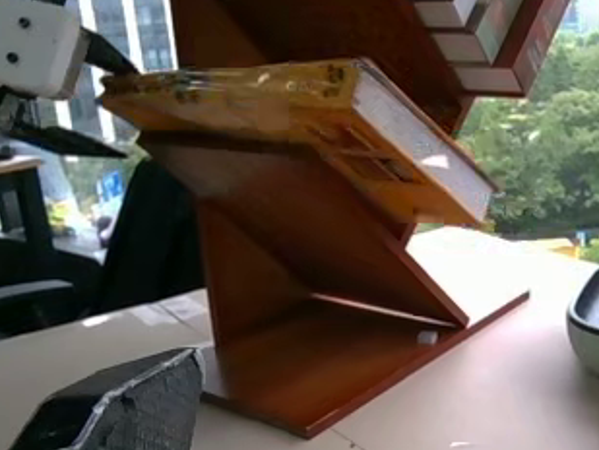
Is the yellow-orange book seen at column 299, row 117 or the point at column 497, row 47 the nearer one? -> The nearer one is the yellow-orange book seen at column 299, row 117.
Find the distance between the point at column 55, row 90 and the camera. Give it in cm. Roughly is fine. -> Around 44 centimetres.
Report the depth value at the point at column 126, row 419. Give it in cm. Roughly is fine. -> That's 8 centimetres.
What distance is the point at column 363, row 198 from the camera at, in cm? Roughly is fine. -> Somewhere near 48 centimetres.
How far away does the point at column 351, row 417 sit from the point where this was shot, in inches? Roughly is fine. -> It's 18 inches away.
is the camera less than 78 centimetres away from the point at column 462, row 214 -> yep
